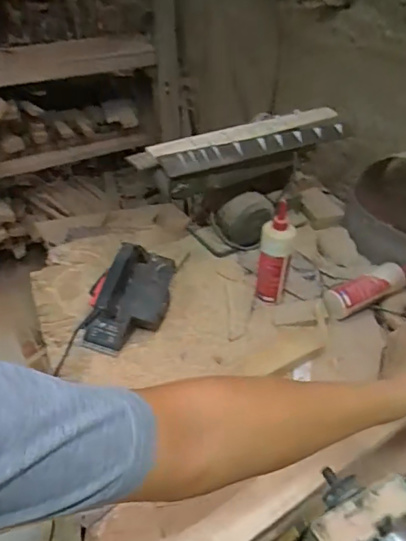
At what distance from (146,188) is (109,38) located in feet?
2.310

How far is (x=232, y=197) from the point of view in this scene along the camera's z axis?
107.3 cm

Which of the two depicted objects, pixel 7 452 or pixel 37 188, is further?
pixel 37 188

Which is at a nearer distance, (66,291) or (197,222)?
(66,291)

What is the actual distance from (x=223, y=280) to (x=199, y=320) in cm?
14.0

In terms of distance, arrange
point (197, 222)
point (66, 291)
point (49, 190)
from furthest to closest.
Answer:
1. point (49, 190)
2. point (197, 222)
3. point (66, 291)

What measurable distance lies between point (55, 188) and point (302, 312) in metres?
1.452

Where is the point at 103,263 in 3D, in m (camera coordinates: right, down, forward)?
(-0.228, -0.016, 1.051)

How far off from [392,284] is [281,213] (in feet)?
1.042

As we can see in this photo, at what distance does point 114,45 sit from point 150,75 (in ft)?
0.870

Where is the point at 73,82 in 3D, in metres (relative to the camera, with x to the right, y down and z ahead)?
(-0.489, -0.712, 1.736)

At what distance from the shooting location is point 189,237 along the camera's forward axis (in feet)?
3.718

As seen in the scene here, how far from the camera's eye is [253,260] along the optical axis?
3.673 feet

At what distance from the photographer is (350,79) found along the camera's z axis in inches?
54.03

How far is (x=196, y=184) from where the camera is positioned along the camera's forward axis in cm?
90.3

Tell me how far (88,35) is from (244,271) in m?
1.073

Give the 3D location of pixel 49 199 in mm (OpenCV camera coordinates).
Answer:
(-660, -307, 1966)

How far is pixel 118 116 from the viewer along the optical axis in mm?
1909

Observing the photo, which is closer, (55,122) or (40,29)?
(40,29)

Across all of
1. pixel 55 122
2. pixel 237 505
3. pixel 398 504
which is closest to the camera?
pixel 398 504

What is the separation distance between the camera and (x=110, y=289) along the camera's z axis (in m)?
0.841

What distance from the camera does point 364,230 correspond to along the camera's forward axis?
1.098 m

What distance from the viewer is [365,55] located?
127.1 cm
